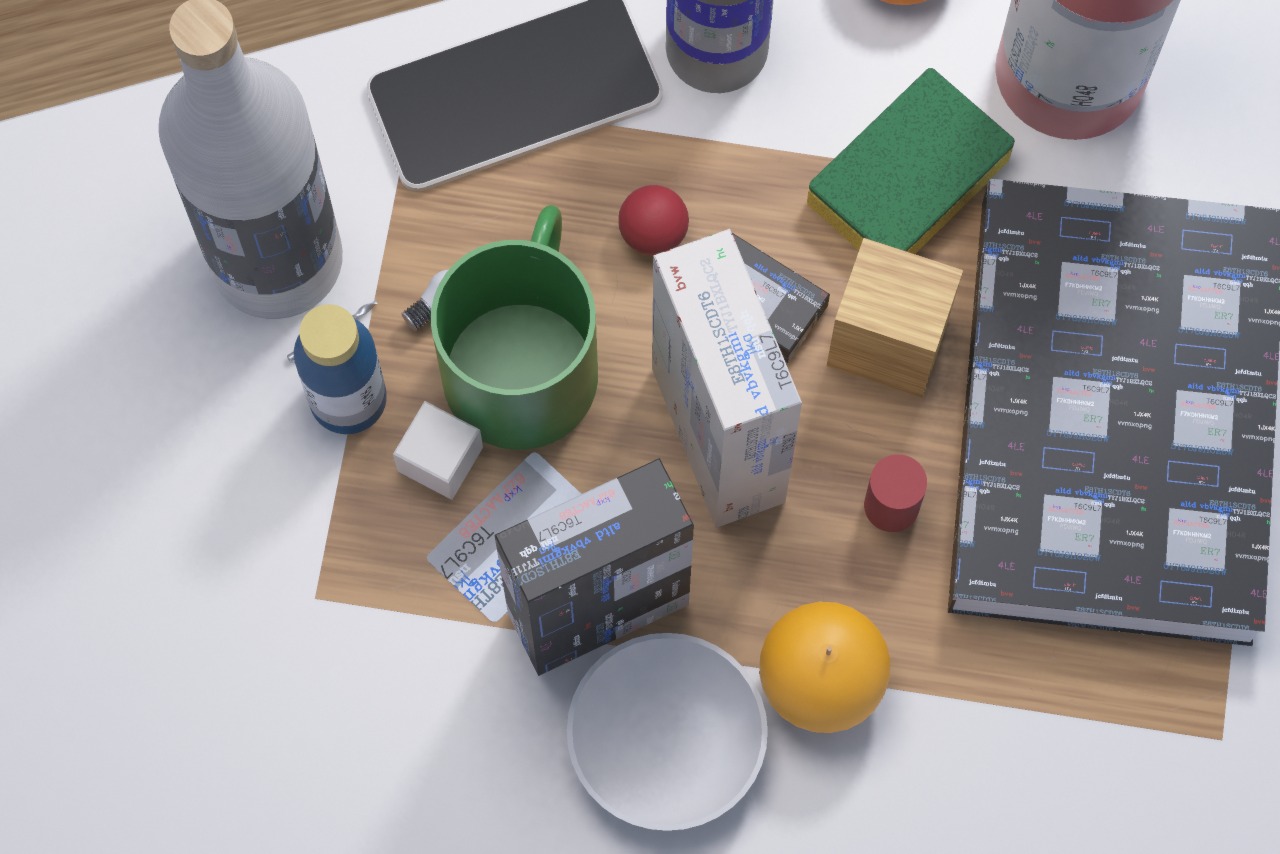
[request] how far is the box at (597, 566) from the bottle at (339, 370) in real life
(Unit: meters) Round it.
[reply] 0.2 m
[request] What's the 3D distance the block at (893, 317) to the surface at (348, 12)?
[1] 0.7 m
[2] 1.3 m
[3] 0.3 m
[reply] 2
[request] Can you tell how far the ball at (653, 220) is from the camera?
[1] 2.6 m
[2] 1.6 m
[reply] 2
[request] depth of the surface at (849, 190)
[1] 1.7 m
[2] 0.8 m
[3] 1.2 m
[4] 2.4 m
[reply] 1
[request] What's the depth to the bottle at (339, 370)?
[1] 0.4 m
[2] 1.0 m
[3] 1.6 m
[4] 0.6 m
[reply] 3
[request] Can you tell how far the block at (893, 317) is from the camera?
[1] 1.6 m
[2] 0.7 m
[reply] 1
